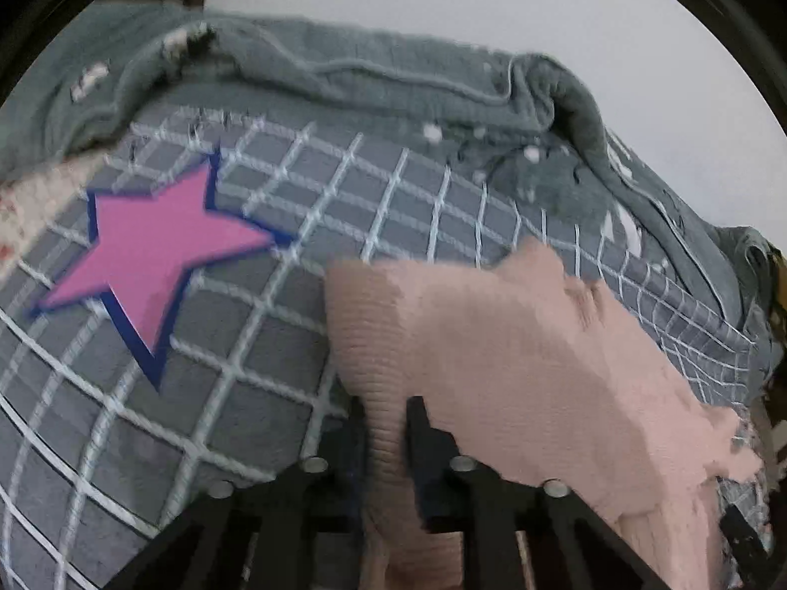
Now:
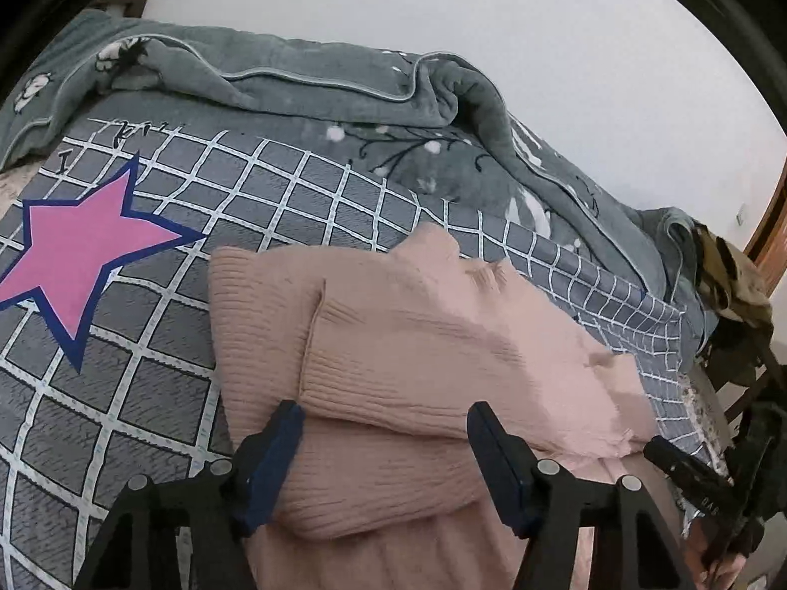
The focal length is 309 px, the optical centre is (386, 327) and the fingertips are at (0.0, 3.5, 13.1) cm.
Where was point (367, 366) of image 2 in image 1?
[484, 393]
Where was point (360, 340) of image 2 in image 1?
[478, 364]
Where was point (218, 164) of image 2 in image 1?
[310, 162]
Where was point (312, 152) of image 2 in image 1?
[410, 153]
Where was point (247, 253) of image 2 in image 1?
[367, 266]
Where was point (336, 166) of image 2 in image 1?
[436, 169]
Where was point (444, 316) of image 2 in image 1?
[546, 340]
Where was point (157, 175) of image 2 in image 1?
[242, 172]
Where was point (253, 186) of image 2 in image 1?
[350, 188]
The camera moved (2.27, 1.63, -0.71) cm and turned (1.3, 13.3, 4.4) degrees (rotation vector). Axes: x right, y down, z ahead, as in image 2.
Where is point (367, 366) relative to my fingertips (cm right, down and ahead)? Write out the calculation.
Match in image 1: (484, 393)
Lens distortion: too large to triangulate
Estimated depth ≈ 13.1 cm
Right of the camera = (x - centre x) · depth / focal length = (367 - 386) · 13.1 / 309 = -0.8 cm
Down from the camera = (y - centre y) · depth / focal length = (366 - 327) · 13.1 / 309 = 1.7 cm
From the fingertips = (right, down, depth) - fingertips = (-0.8, 1.7, 13.1) - (0.0, 3.5, 13.1) = (-0.8, -1.8, 0.0) cm
Between the fingers? maybe
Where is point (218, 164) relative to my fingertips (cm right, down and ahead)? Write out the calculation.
Match in image 1: (310, 162)
Lens distortion: too large to triangulate
Estimated depth ≈ 20.4 cm
Right of the camera ≈ -14.0 cm
Down from the camera ≈ -13.7 cm
From the fingertips = (right, down, depth) - fingertips = (-14.0, -13.7, 20.4) - (0.0, 3.5, 13.1) = (-14.0, -17.2, 7.3) cm
Between the fingers? no
